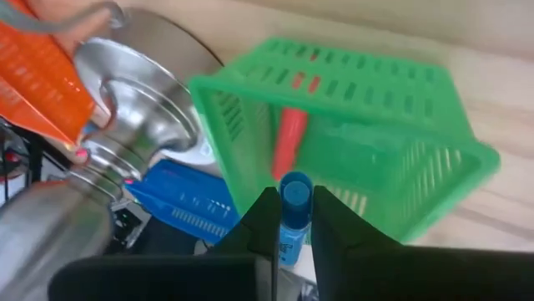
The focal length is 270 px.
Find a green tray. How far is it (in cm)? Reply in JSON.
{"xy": [351, 143], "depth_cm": 18.2}
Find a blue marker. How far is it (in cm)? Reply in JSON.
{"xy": [294, 212], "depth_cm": 9.4}
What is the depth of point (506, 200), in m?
0.173
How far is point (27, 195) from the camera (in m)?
0.146
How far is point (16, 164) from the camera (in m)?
0.570
